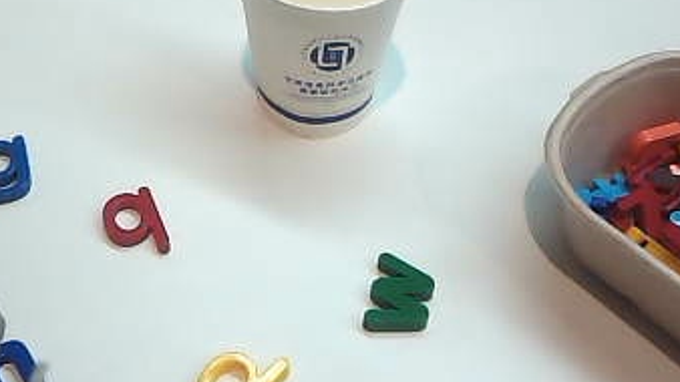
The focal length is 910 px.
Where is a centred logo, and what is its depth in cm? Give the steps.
Position in the image: (330, 55)
Opposite edges: (306, 54), (357, 54)
Apparent size = 357 - 306 = 51 px
True size ~ 2.0 cm
Depth = focal length * true size / apparent size = 910 * 2.0 / 51 = 35.7 cm
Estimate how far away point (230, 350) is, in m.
0.339
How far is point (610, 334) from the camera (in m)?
0.343
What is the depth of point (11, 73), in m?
0.441
